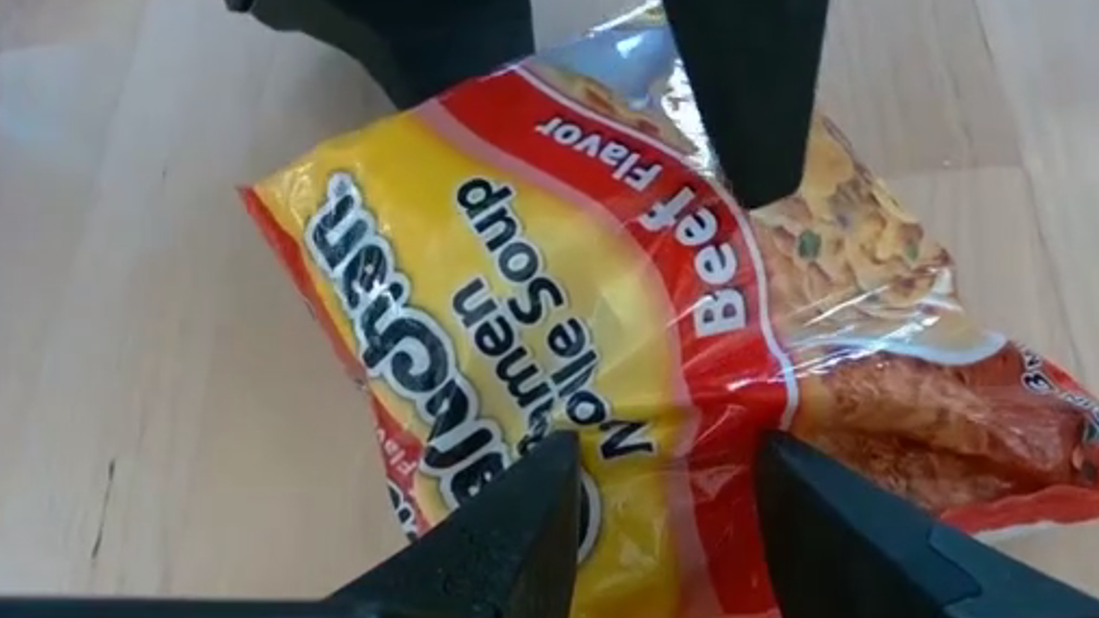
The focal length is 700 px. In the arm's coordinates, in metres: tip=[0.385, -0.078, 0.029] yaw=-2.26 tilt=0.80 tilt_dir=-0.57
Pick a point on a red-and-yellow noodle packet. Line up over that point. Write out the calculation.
Red-and-yellow noodle packet: pixel (542, 280)
Where the gripper would land: (664, 456)
Offset right in the image: about -0.018 m
Offset up in the image: about 0.025 m
Image right, in the arm's axes = (cos(yaw), sin(yaw)) = (cos(-2.26), sin(-2.26)) = (-0.636, -0.772)
Image up, in the arm's axes = (-sin(yaw), cos(yaw)) = (0.772, -0.636)
Move = offset right * image right + offset up * image up = -0.018 * (-0.636, -0.772) + 0.025 * (0.772, -0.636) = (0.031, -0.002) m
Target = tip + move = (0.385, -0.078) + (0.031, -0.002) = (0.416, -0.080) m
Length of the move = sqrt(0.031^2 + (-0.002)^2) = 0.031 m
Lined up before the move (within 0.02 m)? 0.031 >= 0.02, so no
